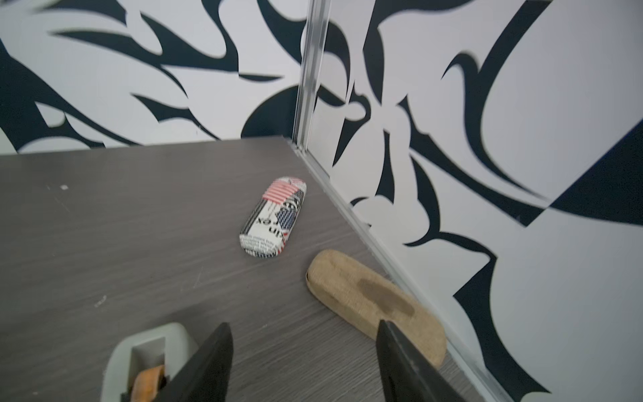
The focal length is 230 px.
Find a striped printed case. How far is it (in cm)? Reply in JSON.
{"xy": [275, 217], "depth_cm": 30.9}
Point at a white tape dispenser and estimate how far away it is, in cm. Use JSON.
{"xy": [139, 358], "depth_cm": 17.0}
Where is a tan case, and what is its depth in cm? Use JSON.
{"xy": [348, 288], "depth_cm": 25.5}
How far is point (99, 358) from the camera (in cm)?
20.0
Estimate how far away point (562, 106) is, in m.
0.192
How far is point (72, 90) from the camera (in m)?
0.372
